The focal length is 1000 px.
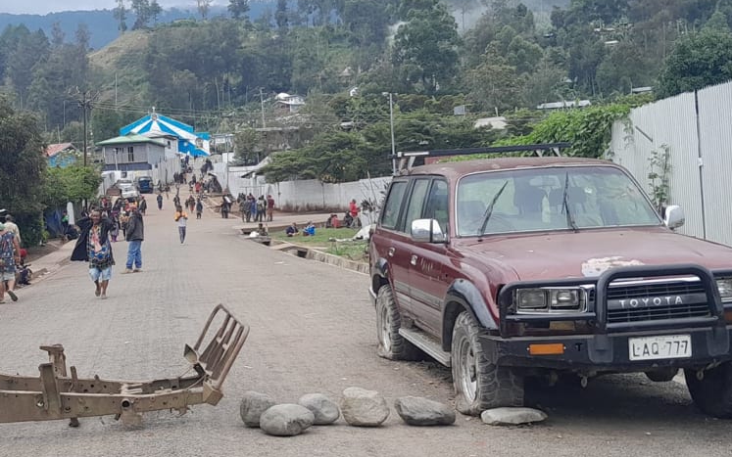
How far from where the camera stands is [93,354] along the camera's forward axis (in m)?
11.0

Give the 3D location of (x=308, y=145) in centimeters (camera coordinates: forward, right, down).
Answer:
(6877, -399, -572)

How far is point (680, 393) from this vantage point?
327 inches

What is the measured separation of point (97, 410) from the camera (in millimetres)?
6703

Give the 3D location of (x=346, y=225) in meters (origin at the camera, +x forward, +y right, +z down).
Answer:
(49.97, -0.99, -0.14)

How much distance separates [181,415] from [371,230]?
4526 millimetres

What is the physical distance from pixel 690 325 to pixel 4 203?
36.5m

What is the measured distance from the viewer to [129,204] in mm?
32639

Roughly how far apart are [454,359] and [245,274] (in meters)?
16.5

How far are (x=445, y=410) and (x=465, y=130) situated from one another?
55.9 metres

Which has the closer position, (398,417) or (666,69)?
(398,417)

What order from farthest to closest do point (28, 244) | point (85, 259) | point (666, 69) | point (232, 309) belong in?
1. point (666, 69)
2. point (28, 244)
3. point (85, 259)
4. point (232, 309)

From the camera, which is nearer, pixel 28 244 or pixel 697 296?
pixel 697 296

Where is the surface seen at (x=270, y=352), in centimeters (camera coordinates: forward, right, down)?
(1081, -104, 136)

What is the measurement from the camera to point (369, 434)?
22.7 feet

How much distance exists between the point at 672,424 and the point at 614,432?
53 cm

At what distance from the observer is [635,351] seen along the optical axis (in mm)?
6400

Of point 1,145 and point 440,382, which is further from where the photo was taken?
point 1,145

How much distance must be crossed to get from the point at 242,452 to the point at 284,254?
27264 millimetres

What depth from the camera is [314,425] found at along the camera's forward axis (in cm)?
722

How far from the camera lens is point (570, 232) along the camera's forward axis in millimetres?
7894

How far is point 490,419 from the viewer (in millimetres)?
6999

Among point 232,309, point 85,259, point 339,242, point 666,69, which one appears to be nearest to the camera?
point 232,309
